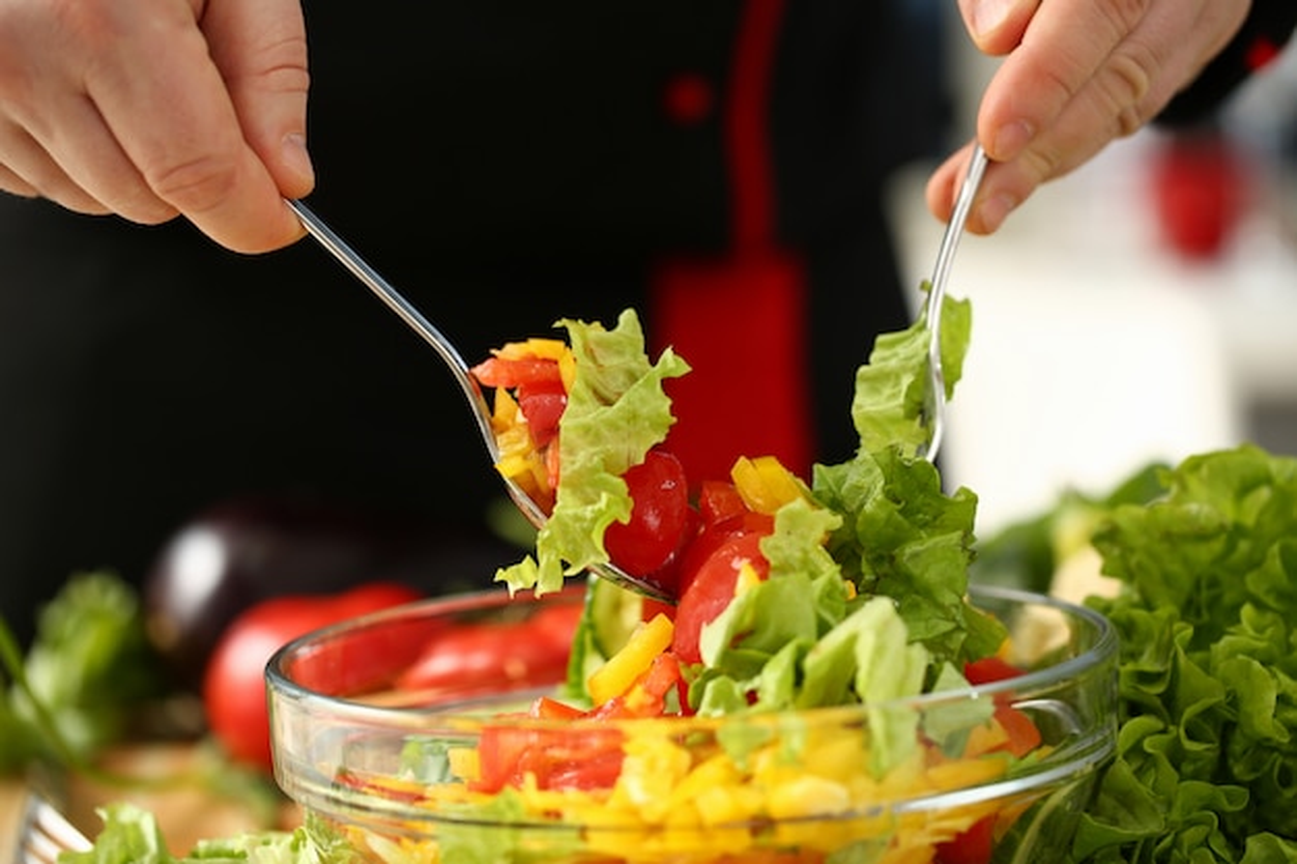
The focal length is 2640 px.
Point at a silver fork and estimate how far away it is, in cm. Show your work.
Position in the image: (937, 297)
Edge pixels: (920, 454), (974, 144)
Apparent span = sqrt((974 - 920)**2 + (454 - 144)**2) = 315 px
Real span ~ 9.0 cm
Distance from the camera = focal length * real span / apparent span = 2640 * 9.0 / 315 = 75.4 cm
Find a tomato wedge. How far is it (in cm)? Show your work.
Position in the image: (713, 589)
Edge pixels: (674, 651), (753, 533)
Apparent span = sqrt((753 - 674)**2 + (651 - 533)**2) = 142 px
Real span ~ 3.5 cm
Distance from the camera = focal length * real span / apparent span = 2640 * 3.5 / 142 = 65.1 cm
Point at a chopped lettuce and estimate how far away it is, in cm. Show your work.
Position in the image: (599, 446)
Edge pixels: (552, 589), (639, 320)
Apparent span = sqrt((639 - 552)**2 + (589 - 320)**2) = 283 px
Real span ~ 7.2 cm
Distance from the camera = focal length * real span / apparent span = 2640 * 7.2 / 283 = 67.2 cm
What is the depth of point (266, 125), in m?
0.69
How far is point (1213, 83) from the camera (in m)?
0.97
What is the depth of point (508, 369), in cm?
69.1
